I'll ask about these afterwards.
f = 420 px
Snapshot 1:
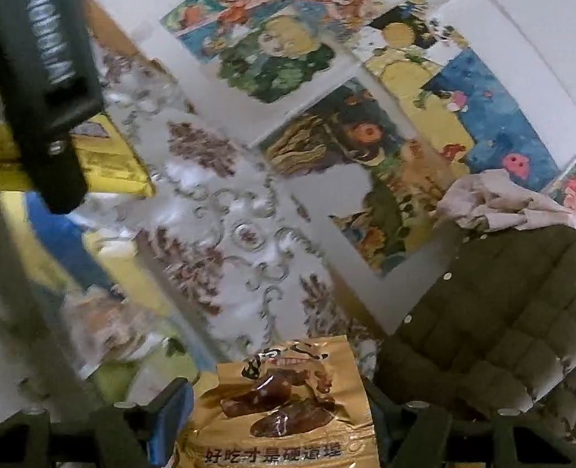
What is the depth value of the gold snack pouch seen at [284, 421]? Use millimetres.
116 mm.

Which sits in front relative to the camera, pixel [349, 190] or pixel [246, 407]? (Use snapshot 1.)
Pixel [246, 407].

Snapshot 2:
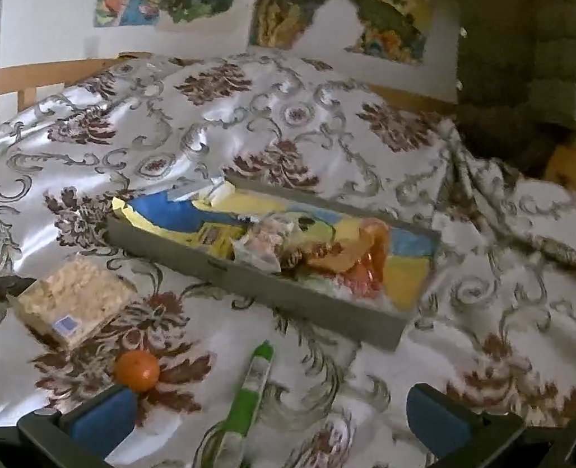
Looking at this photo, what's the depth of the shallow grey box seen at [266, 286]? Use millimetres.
387 mm.

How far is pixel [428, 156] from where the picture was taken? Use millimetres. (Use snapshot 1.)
1213 mm.

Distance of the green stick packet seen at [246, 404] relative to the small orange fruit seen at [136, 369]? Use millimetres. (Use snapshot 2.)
86 mm.

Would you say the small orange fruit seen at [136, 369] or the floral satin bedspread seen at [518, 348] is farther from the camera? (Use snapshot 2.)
The floral satin bedspread.

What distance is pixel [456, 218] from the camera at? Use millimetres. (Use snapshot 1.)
1055 mm.

